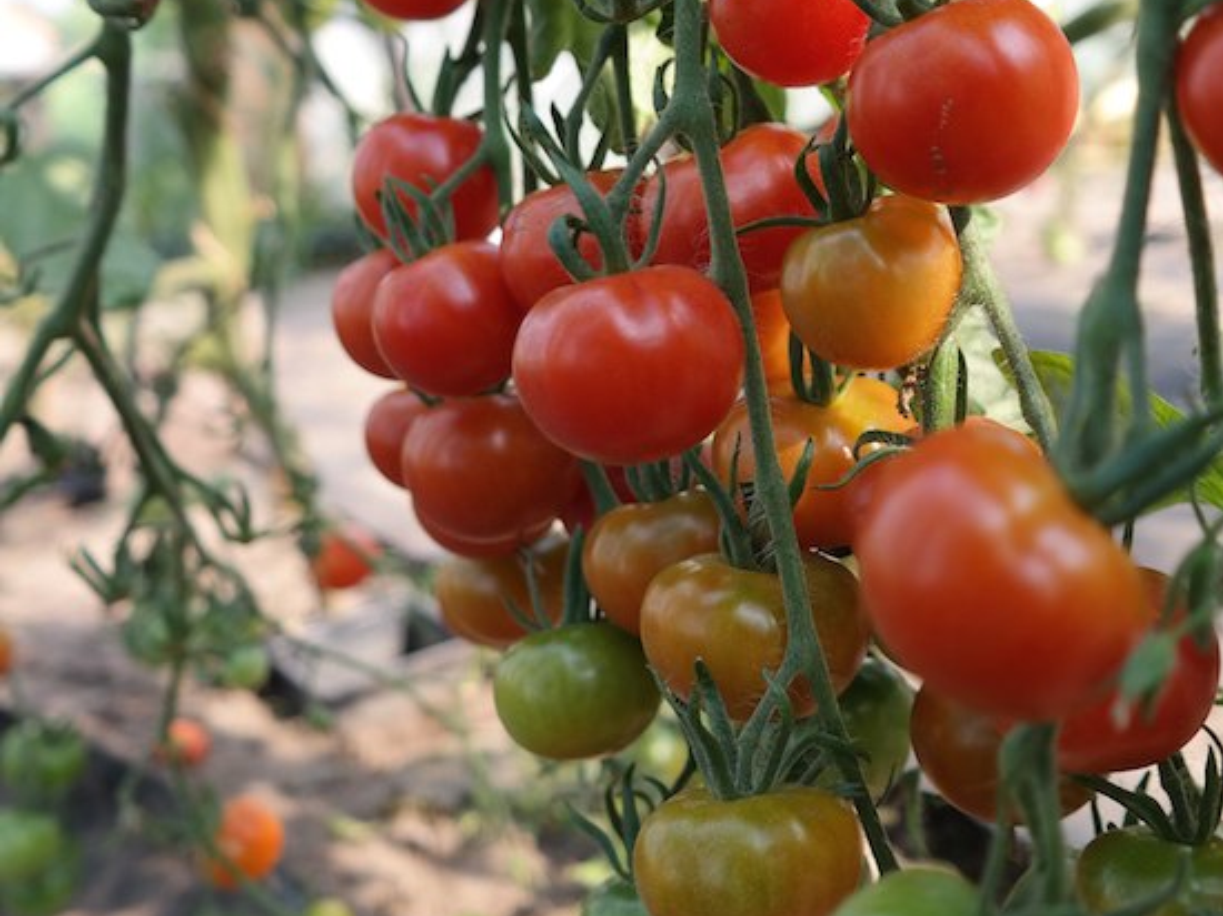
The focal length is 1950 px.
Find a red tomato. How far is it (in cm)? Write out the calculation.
Pixel: (995, 576)
Endpoints: (892, 459), (1095, 690)
Apparent size = √((1095 − 892)² + (690 − 459)²) = 308 px
True size ≈ 4.3 cm
Depth = focal length × true size ÷ apparent size = 1950 × 4.3 ÷ 308 = 27.2 cm
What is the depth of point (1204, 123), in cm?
28.0
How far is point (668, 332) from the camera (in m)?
0.390
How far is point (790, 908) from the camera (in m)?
0.370
